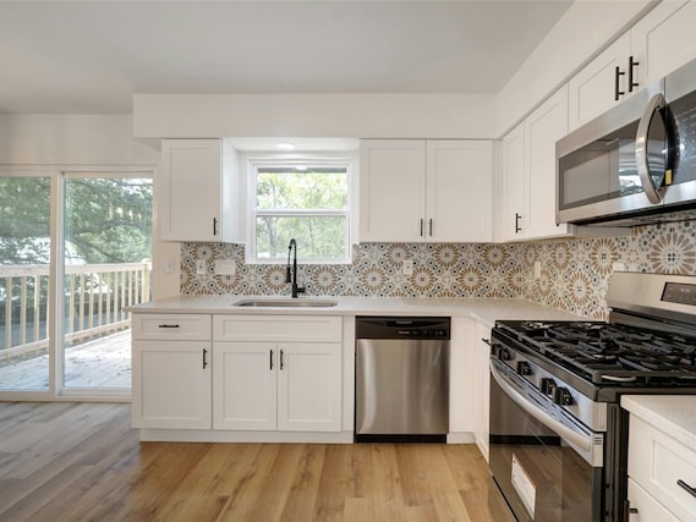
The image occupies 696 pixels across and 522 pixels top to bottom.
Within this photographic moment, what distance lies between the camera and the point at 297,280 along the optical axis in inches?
121

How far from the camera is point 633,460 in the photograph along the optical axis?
2.90 ft

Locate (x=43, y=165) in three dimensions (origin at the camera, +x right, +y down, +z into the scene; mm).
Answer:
(-2521, -792, 3247)

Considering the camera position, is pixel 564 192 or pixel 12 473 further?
pixel 12 473

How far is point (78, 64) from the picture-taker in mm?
2327

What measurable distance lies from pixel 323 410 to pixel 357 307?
679 millimetres

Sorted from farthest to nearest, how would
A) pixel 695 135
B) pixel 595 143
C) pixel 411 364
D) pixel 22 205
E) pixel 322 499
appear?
pixel 22 205 → pixel 411 364 → pixel 322 499 → pixel 595 143 → pixel 695 135

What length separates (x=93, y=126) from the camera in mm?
3204

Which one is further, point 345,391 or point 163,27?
point 345,391

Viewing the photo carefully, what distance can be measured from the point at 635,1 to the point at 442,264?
76.6 inches

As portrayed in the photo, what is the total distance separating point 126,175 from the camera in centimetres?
323

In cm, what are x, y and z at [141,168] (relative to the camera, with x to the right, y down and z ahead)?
(-171, -77, 320)

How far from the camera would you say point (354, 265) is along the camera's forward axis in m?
3.02

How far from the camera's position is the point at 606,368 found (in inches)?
39.3

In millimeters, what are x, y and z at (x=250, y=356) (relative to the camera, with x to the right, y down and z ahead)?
(-614, 603, 2411)

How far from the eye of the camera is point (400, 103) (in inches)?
102

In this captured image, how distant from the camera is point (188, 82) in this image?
249 cm

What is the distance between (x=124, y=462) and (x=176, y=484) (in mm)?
461

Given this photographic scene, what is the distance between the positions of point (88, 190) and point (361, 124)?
2.40m

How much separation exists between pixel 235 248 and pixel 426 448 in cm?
204

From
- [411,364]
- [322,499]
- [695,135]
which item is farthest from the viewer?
[411,364]

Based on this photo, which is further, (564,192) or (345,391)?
(345,391)

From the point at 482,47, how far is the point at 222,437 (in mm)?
2792
